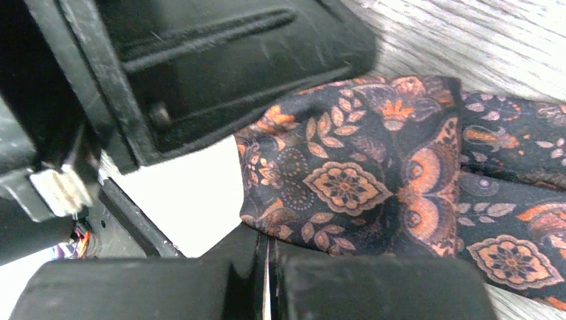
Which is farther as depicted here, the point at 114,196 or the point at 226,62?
the point at 114,196

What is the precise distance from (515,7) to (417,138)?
50 mm

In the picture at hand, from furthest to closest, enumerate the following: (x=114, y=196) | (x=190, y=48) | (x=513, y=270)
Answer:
1. (x=114, y=196)
2. (x=513, y=270)
3. (x=190, y=48)

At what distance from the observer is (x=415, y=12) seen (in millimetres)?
106

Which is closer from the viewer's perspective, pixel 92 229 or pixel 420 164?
pixel 420 164

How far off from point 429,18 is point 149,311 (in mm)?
113

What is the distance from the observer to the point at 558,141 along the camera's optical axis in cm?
9.3

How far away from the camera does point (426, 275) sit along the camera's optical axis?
3.3 cm

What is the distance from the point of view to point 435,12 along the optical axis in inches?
4.05

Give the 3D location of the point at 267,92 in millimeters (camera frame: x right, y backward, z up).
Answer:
(-5, -94, 20)

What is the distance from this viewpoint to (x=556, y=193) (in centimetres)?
9.1

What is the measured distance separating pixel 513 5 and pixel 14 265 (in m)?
0.526

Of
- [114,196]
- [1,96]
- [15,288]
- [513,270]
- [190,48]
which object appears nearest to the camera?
[1,96]

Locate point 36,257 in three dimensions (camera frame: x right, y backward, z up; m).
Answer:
(-0.265, -0.329, -0.105)

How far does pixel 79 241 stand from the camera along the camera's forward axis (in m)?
0.244

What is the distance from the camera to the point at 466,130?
10.4 centimetres

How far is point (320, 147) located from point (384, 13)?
2.24 inches

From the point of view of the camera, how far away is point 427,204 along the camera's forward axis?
0.082 meters

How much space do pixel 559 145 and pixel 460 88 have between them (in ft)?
0.122

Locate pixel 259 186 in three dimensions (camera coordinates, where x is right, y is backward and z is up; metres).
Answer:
(-0.007, -0.097, -0.008)

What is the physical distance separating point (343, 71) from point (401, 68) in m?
0.022

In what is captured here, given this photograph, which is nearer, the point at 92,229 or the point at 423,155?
the point at 423,155

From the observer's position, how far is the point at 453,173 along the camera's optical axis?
0.082 m
